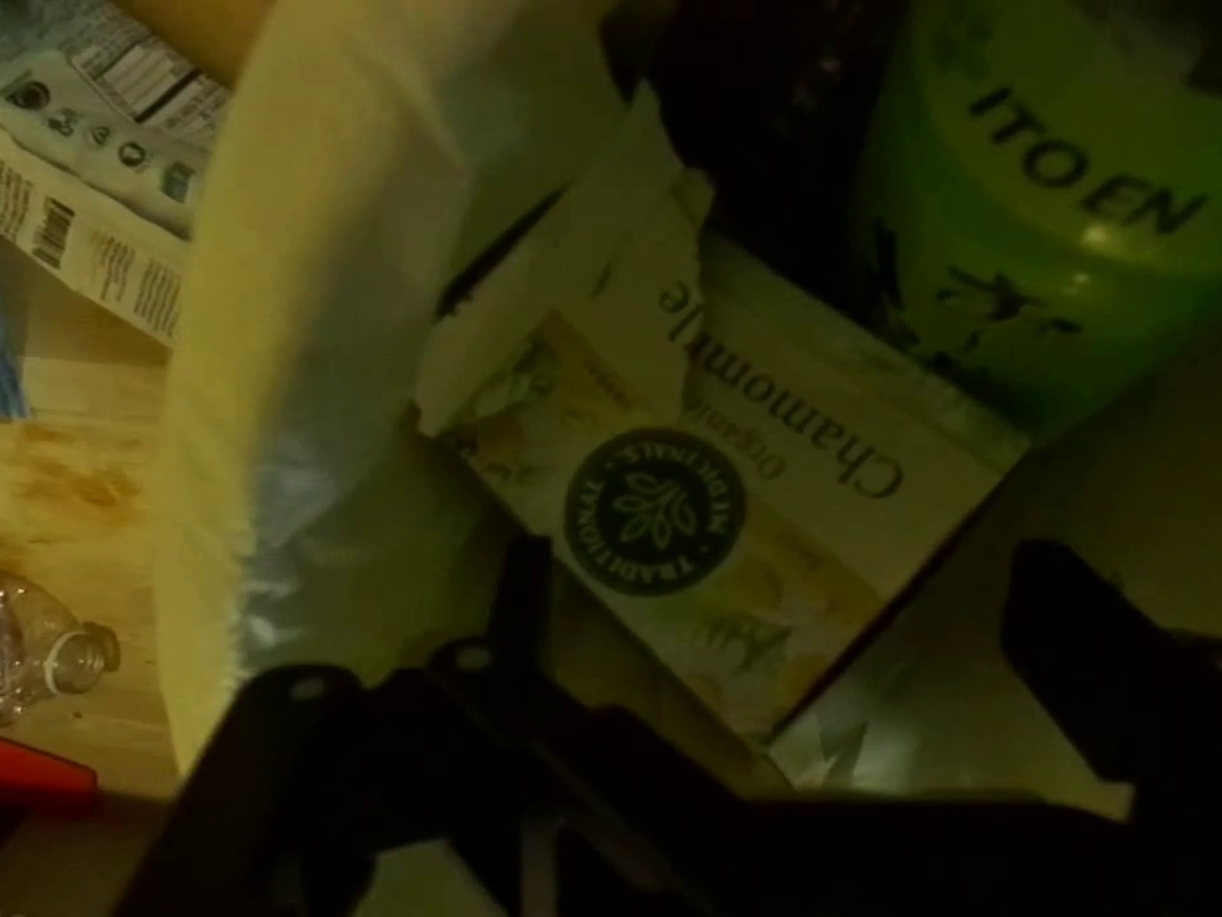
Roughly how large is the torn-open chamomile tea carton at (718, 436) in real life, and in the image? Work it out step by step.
Physical size: about 8.2 cm
Edge pixels: (515, 248), (894, 599)
Apparent size = sqrt((894 - 515)^2 + (599 - 248)^2) = 517 px
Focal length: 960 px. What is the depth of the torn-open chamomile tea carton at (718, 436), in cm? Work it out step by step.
Distance from the camera = focal length * physical size / apparent size = 960 * 8.2 / 517 = 15.2 cm
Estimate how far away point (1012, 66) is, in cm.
11.0
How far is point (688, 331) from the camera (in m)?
0.173
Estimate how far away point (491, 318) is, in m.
0.156
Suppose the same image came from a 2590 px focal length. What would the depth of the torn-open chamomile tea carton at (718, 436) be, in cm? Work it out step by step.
Distance from the camera = focal length * physical size / apparent size = 2590 * 8.2 / 517 = 41.1 cm
